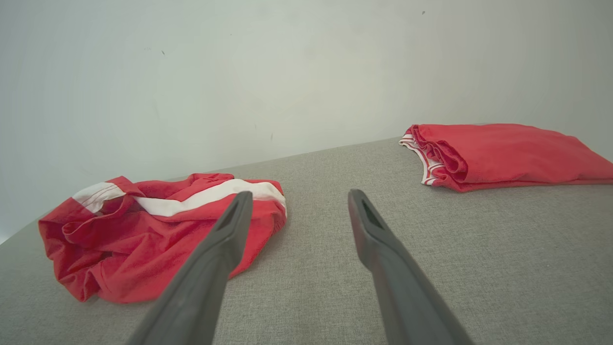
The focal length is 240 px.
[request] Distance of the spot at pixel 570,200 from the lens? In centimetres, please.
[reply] 23.7 centimetres
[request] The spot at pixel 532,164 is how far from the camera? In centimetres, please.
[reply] 26.3 centimetres
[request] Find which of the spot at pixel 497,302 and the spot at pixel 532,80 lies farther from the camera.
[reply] the spot at pixel 532,80
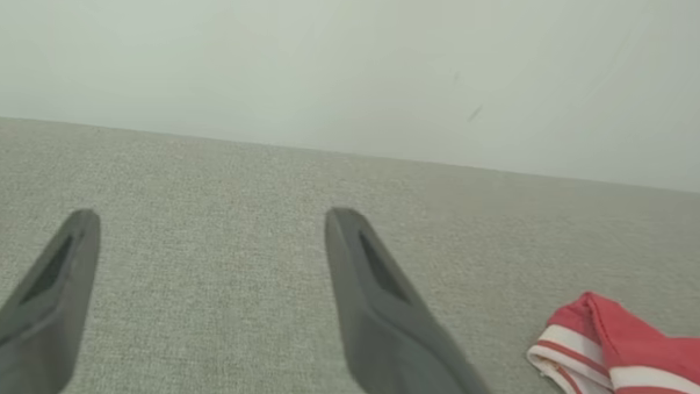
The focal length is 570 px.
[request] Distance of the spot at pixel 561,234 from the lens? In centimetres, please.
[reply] 40.9 centimetres
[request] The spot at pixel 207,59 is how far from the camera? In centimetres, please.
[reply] 56.4 centimetres
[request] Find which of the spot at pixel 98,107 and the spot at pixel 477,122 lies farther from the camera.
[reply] the spot at pixel 477,122
